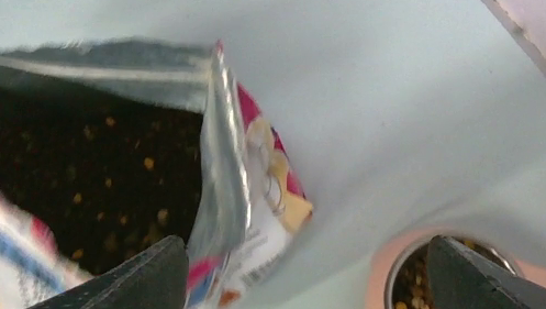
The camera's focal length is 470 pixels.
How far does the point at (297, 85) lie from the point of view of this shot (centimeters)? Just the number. 55.4
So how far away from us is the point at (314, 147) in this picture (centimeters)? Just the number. 52.2
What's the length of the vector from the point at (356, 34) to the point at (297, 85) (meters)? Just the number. 0.103
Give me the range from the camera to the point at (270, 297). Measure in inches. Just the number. 18.0
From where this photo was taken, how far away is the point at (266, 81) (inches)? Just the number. 21.9
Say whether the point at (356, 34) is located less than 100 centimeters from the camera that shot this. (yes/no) Yes
